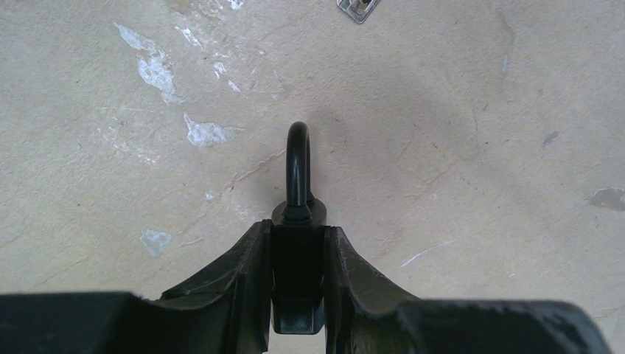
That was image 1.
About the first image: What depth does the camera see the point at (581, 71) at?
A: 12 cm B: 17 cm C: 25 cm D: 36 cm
B
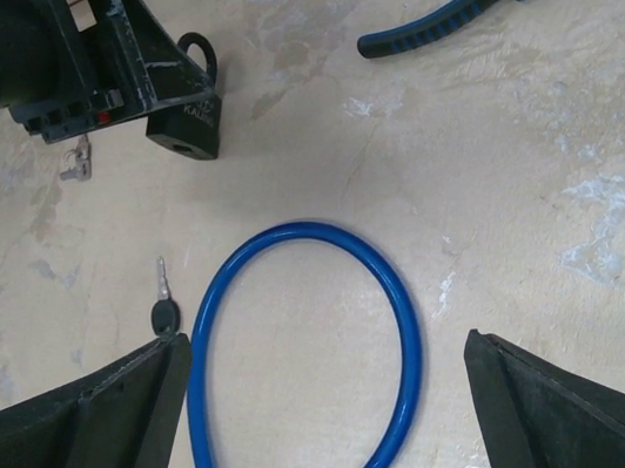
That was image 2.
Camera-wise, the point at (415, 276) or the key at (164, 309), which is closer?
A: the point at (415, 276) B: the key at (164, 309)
A
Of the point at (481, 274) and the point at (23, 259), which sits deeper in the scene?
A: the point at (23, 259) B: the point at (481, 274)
A
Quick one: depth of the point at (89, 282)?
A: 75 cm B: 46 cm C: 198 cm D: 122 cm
B
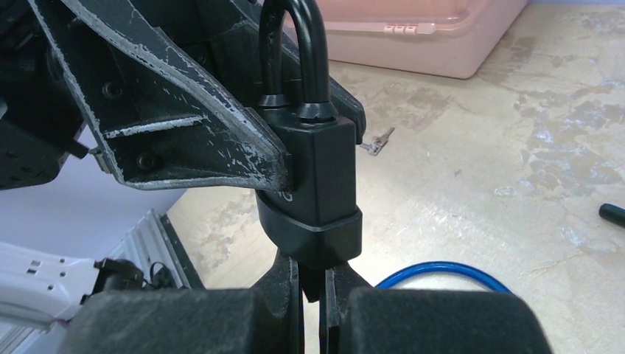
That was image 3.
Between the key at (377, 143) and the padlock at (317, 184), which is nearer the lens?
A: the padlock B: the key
A
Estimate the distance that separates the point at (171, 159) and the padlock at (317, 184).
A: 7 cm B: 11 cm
A
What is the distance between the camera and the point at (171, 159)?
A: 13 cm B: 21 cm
A
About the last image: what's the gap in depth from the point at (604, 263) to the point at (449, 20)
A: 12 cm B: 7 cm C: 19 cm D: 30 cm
A
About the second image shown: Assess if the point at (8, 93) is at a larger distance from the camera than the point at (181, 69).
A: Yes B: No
B
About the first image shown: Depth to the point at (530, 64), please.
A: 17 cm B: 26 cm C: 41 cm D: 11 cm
A
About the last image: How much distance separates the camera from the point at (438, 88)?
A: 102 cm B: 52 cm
B
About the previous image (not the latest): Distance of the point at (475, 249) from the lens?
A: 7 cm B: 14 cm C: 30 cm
C
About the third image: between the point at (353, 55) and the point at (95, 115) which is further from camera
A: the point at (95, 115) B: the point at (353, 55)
B
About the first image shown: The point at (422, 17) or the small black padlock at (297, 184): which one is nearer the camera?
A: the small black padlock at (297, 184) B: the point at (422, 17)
A
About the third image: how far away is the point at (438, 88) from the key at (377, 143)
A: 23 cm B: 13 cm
B
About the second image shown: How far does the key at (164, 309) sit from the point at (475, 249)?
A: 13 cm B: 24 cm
B
